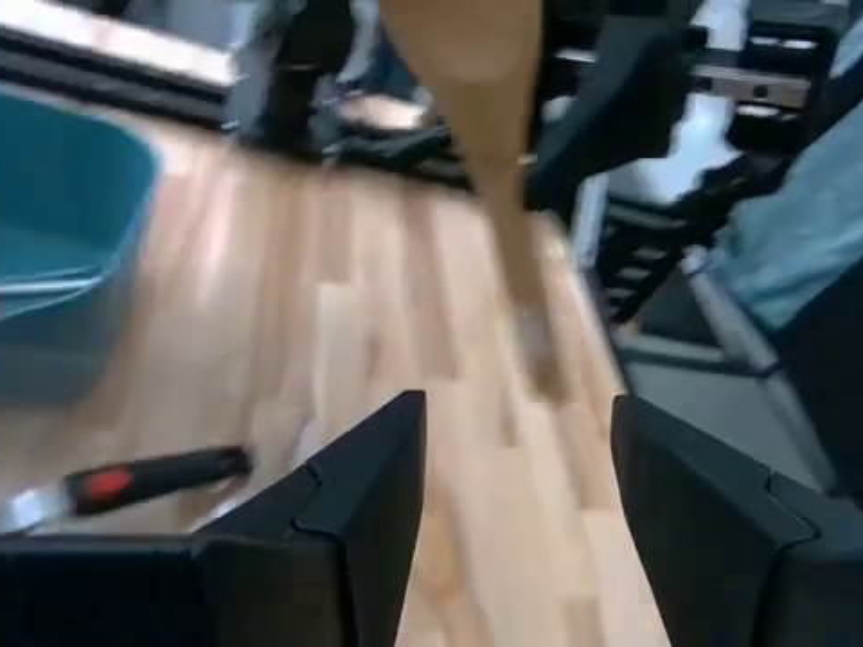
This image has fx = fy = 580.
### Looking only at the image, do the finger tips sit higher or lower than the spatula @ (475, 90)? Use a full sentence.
The finger tips are lower in the image.

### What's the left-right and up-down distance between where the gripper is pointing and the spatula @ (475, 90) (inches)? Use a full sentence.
Along its own axes, the gripper should go toward the spatula @ (475, 90) by 0.3 inches to the left and 2.5 inches up.

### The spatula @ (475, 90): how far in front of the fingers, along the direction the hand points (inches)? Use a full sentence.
The along-axis distance from the fingertips to the spatula @ (475, 90) works out to 3.8 inches.

